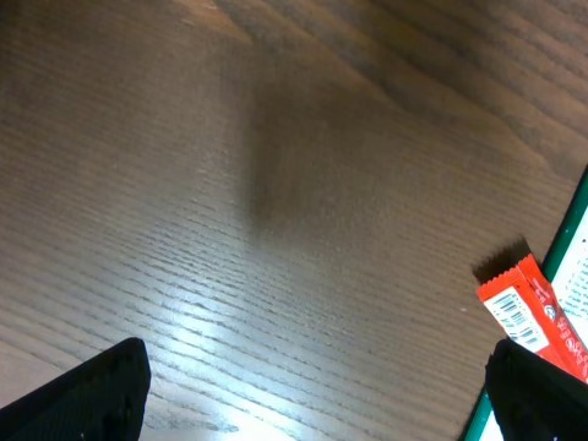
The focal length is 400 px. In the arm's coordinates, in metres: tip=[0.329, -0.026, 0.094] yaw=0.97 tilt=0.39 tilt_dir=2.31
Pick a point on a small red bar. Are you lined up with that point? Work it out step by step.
Small red bar: pixel (533, 321)
Going straight down, the gripper lands at: (294, 273)
Error right in the image ≈ 0.113 m
Error up in the image ≈ -0.020 m
Image right, in the arm's axes = (cos(yaw), sin(yaw)) = (cos(0.97), sin(0.97)) = (0.565, 0.825)
Image up, in the arm's axes = (-sin(yaw), cos(yaw)) = (-0.825, 0.565)
Move = error right × image right + error up × image up = 0.113 × (0.565, 0.825) + (-0.020) × (-0.825, 0.565) = (0.080, 0.082) m
Goal = tip + move = (0.329, -0.026) + (0.080, 0.082) = (0.409, 0.056) m
Length of the move = √(0.080² + 0.082²) = 0.115 m
Lined up (within 0.02 m)? 0.115 ≥ 0.02, so no
